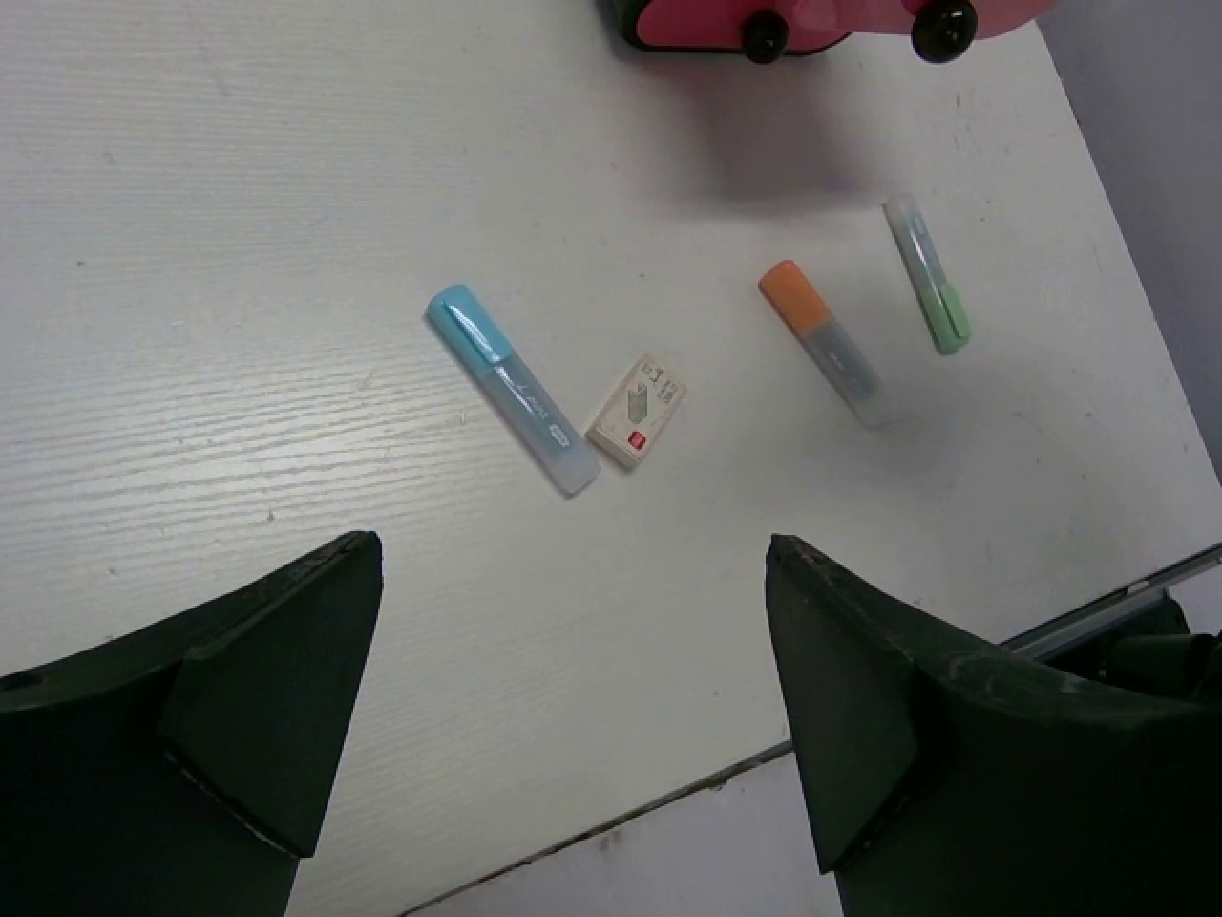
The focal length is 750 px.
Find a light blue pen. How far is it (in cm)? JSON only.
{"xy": [455, 314], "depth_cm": 36.2}
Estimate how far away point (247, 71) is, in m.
0.363
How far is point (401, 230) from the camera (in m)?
0.377
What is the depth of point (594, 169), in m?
0.437
